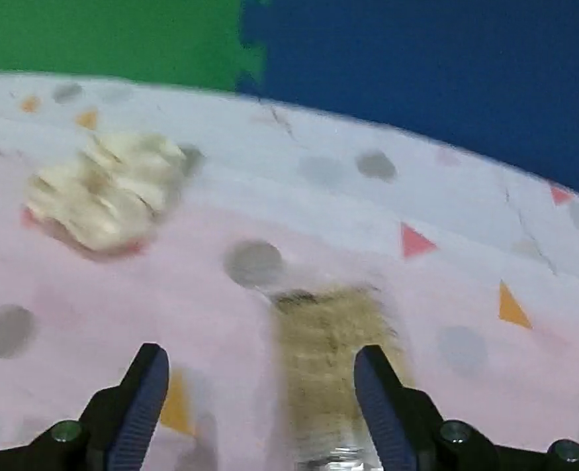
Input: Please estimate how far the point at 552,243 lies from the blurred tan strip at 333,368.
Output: 203 millimetres
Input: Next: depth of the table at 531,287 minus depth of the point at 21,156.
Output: -37 millimetres
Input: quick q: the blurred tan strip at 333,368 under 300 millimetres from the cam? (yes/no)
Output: yes
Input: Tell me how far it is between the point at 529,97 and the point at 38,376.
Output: 378 millimetres
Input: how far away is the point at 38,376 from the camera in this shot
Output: 156 millimetres
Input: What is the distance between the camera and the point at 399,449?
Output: 76 millimetres
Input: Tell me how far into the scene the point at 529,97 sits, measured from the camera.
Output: 274 millimetres
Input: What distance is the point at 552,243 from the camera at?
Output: 257 millimetres
